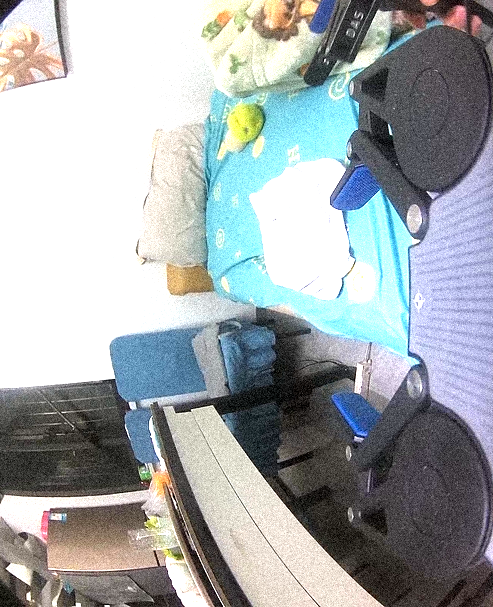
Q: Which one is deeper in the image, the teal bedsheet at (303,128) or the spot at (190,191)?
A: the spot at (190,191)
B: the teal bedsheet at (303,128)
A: A
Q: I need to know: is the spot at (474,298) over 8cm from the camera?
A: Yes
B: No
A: B
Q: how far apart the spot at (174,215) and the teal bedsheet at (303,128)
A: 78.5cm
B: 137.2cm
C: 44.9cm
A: A
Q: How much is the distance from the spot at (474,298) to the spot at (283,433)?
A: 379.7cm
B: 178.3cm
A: B
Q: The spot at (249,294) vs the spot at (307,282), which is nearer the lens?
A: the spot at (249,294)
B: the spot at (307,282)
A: B
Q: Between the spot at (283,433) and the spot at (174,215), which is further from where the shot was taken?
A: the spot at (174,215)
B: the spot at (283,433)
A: B
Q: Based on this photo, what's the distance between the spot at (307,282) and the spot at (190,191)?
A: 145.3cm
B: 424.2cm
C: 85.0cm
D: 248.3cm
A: C
